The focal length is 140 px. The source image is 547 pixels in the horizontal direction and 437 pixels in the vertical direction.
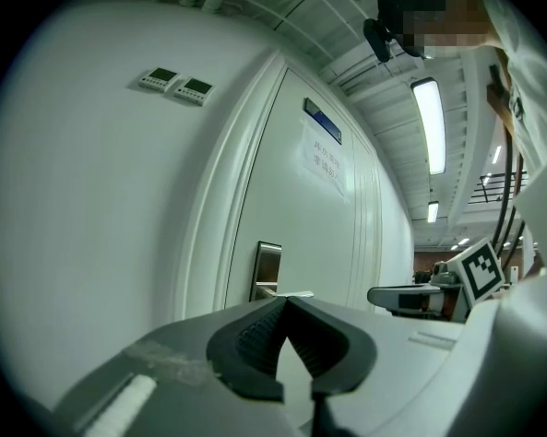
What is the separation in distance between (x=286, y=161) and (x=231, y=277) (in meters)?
0.360

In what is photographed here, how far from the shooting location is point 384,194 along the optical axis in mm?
998

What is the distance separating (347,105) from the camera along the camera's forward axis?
827mm

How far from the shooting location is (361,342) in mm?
39

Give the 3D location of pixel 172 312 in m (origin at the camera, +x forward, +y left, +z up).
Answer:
(0.202, 0.194, -0.178)

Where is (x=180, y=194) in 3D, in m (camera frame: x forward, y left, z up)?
(0.247, 0.183, 0.049)

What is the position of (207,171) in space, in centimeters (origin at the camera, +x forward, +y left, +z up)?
(26.1, 13.3, 9.4)

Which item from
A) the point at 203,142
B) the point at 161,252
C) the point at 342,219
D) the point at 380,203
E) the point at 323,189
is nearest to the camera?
the point at 161,252

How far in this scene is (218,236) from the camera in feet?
0.911

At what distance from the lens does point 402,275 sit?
137.5 centimetres

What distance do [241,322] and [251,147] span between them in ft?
1.239

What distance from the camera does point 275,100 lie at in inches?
16.46

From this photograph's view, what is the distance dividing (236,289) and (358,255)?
61.1cm

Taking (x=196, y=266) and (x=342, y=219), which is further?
(x=342, y=219)

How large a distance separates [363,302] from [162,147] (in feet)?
3.551

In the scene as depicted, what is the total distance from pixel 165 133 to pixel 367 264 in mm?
1002

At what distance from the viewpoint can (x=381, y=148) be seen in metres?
1.238

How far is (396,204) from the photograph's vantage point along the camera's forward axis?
129.8 centimetres

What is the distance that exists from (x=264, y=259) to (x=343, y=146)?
0.708m

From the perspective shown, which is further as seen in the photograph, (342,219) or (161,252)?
(342,219)

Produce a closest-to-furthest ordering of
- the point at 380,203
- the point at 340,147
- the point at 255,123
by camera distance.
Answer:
the point at 255,123
the point at 340,147
the point at 380,203

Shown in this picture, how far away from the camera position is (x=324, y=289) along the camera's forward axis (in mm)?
459

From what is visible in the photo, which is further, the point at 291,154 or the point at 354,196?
the point at 354,196
